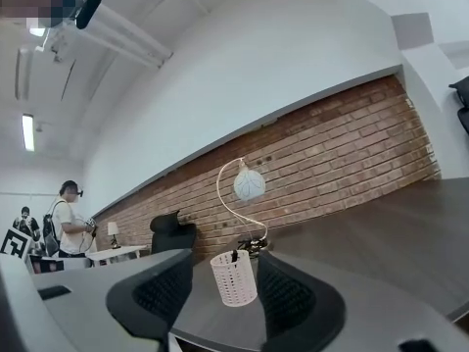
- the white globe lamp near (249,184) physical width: 12.3cm.
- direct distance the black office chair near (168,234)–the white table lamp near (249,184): 96.5cm.
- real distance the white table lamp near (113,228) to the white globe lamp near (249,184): 211.1cm.
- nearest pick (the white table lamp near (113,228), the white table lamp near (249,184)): The white table lamp near (249,184).
